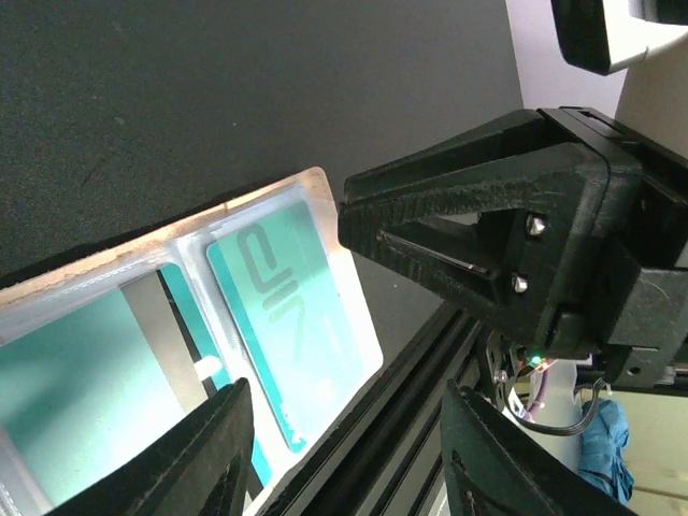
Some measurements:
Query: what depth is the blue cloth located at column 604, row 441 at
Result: About 67 cm from the camera.
